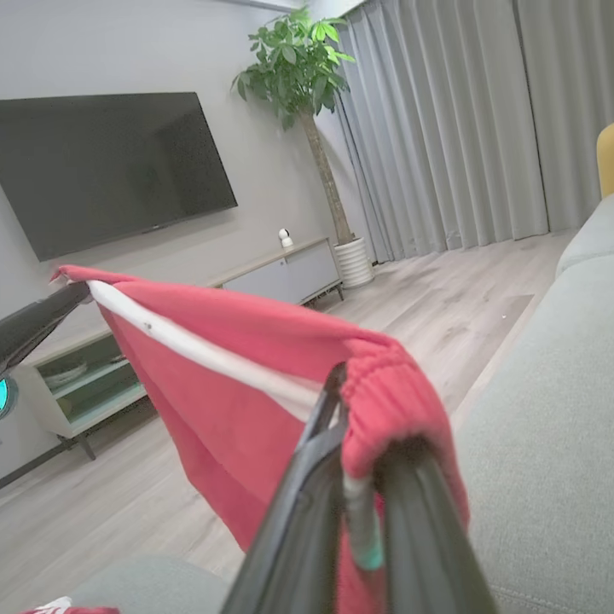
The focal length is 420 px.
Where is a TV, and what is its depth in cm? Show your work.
Position in the image: (95, 171)
Endpoints: (83, 96), (124, 239)
Size in the image = sqrt((124 - 83)^2 + (239 - 96)^2) = 149 px
True size ≈ 73.4 cm
Depth = focal length * true size / size in the image = 420 * 73.4 / 149 = 206.9 cm
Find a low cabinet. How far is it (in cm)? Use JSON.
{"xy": [274, 273], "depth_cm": 268.9}
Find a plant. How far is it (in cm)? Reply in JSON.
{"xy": [299, 68], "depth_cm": 295.3}
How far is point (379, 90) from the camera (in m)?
3.536
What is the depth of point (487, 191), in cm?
341.1
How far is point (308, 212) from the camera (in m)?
3.507
